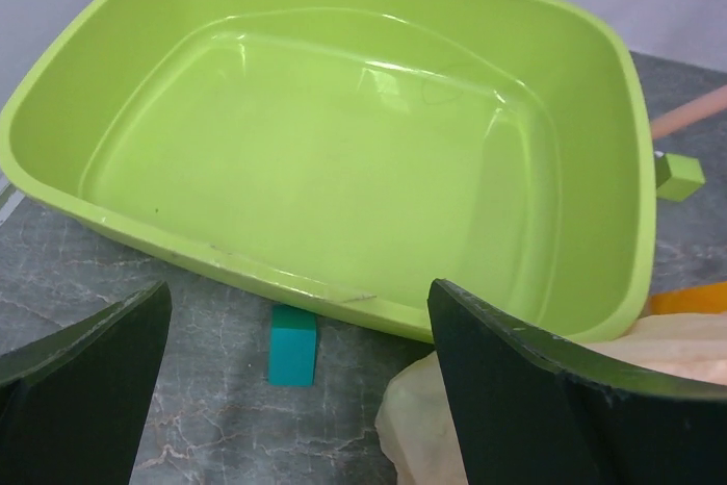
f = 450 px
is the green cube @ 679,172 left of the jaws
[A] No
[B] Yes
[A] No
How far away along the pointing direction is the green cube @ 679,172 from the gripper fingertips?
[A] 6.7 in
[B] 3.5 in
[A] 6.7 in
